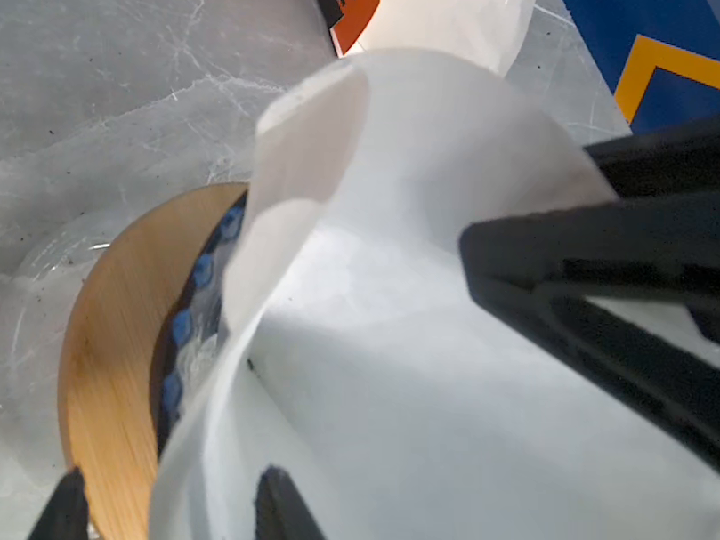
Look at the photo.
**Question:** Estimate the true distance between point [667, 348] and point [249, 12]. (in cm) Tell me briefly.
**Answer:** Around 27.0 centimeters.

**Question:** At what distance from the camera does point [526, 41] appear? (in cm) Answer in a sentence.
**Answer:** It's roughly 46.0 centimeters from the lens.

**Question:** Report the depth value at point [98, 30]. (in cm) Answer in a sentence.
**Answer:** It's 25.8 centimeters away.

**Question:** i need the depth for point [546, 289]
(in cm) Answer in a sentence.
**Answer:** I'd say 10.2 centimeters.

